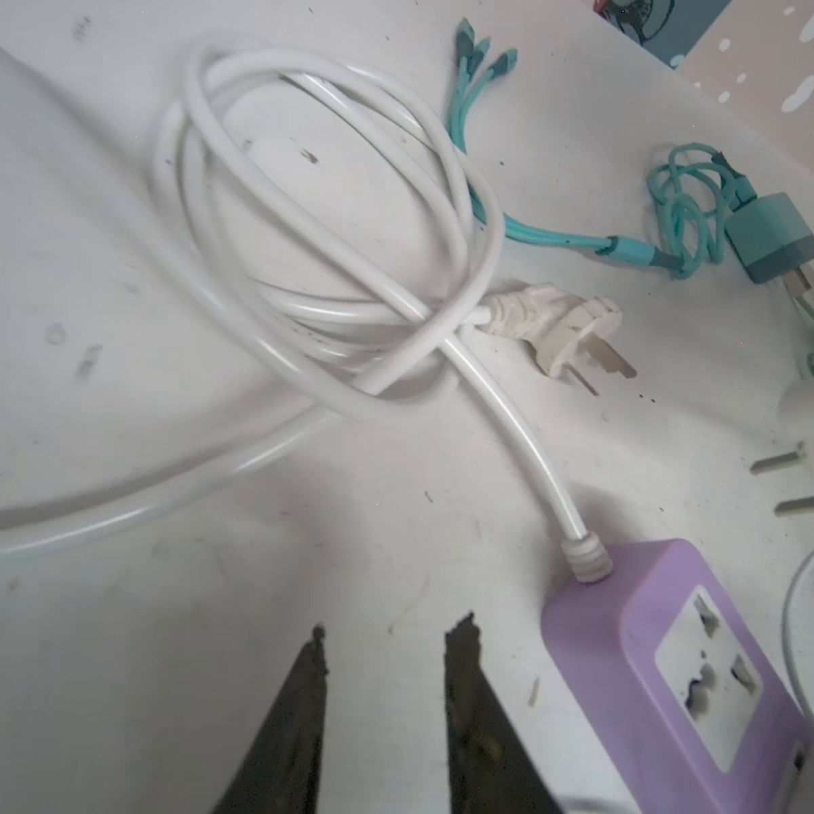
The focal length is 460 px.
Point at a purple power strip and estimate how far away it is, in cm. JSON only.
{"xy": [609, 620], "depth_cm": 13.3}
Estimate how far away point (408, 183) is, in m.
0.196
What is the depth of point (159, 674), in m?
0.106
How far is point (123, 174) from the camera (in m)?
0.144
